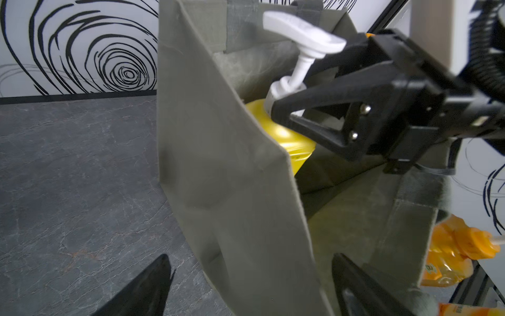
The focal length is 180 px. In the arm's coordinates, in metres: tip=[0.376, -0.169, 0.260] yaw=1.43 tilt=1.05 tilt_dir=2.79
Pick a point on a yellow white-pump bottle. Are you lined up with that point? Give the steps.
Yellow white-pump bottle: pixel (318, 43)
Going straight down, the gripper lands at: (200, 269)
Offset right in the picture ≈ 0.025 m
Offset up in the picture ≈ 0.112 m
Picture right, in the arm's axes = (cos(yaw), sin(yaw)) = (cos(1.43), sin(1.43)) = (0.140, 0.990)
Picture up, in the arm's axes = (-sin(yaw), cos(yaw)) = (-0.990, 0.140)
Move = offset right * picture right + offset up * picture up = 0.025 * (0.140, 0.990) + 0.112 * (-0.990, 0.140) = (-0.107, 0.040) m
Goal = tip + move = (0.376, -0.169) + (-0.107, 0.040) = (0.269, -0.129) m
Length of the move = sqrt((-0.107)^2 + 0.040^2) = 0.114 m
Lined up (within 0.02 m)? 0.114 >= 0.02, so no
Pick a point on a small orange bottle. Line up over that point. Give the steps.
Small orange bottle: pixel (460, 244)
Going straight down, the gripper lands at: (200, 269)
Offset right in the picture ≈ 0.315 m
Offset up in the picture ≈ 0.025 m
Picture right, in the arm's axes = (cos(yaw), sin(yaw)) = (cos(1.43), sin(1.43)) = (0.140, 0.990)
Picture up, in the arm's axes = (-sin(yaw), cos(yaw)) = (-0.990, 0.140)
Move = offset right * picture right + offset up * picture up = 0.315 * (0.140, 0.990) + 0.025 * (-0.990, 0.140) = (0.019, 0.315) m
Goal = tip + move = (0.376, -0.169) + (0.019, 0.315) = (0.395, 0.146) m
Length of the move = sqrt(0.019^2 + 0.315^2) = 0.316 m
Lined up to begin with (within 0.02 m)? 0.316 >= 0.02, so no
